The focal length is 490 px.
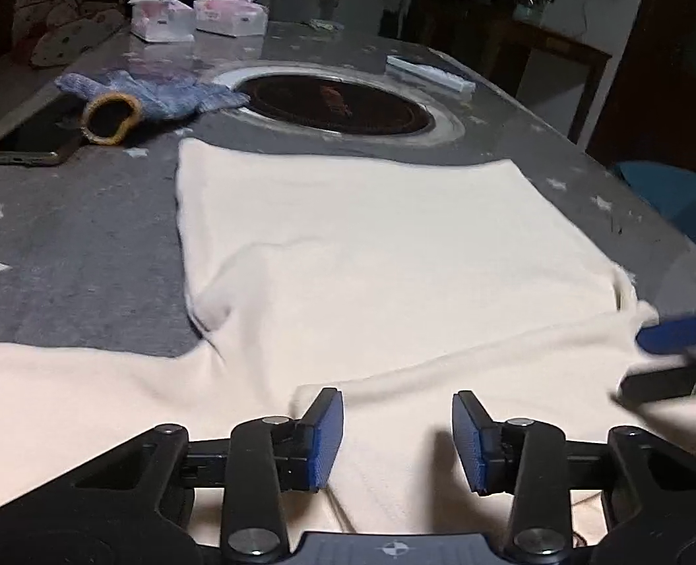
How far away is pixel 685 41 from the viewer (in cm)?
175.3

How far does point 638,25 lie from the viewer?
1.902 metres

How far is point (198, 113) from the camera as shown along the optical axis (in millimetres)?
423

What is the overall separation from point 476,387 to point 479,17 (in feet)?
7.687

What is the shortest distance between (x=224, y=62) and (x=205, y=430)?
58.1 cm

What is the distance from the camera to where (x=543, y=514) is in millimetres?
64

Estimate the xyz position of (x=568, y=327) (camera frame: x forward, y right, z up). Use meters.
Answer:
(0.240, 0.116, -0.024)

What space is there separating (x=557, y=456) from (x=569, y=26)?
10.069 feet

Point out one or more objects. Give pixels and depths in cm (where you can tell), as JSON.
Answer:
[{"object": "cream sweater", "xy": [394, 247], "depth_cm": 28.0}, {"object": "round dark hotplate", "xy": [339, 104], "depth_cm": 53.4}, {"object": "phone", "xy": [35, 142], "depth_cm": 31.1}, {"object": "grey star-patterned table", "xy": [64, 240], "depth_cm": 23.9}, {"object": "white remote", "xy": [428, 72], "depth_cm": 72.4}, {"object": "blue knitted glove", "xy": [151, 99]}]

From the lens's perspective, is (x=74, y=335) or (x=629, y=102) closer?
(x=74, y=335)

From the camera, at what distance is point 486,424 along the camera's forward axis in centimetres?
10.8

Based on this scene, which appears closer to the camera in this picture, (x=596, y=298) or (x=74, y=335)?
(x=74, y=335)

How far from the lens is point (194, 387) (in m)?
0.168

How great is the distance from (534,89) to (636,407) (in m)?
3.085

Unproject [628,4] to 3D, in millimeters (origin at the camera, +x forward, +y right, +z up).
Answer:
(1963, 1434, 1483)

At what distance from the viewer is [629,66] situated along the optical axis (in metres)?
2.008

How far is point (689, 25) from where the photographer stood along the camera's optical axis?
5.666 feet

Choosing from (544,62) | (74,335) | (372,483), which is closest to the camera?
(372,483)
